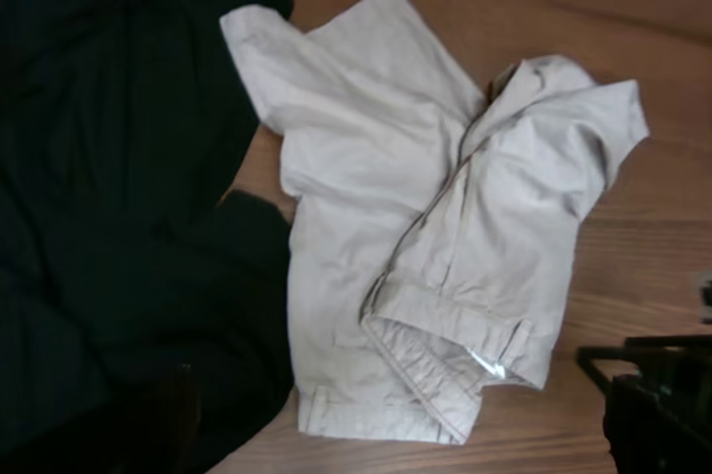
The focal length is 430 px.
Q1. Current distance from fingertips to the black garment at (x=135, y=270)?
A1. About 0.400 m.

Q2. How far are the tips of the gripper jaws from the fabric at (x=448, y=183)?
A2. About 0.388 m.

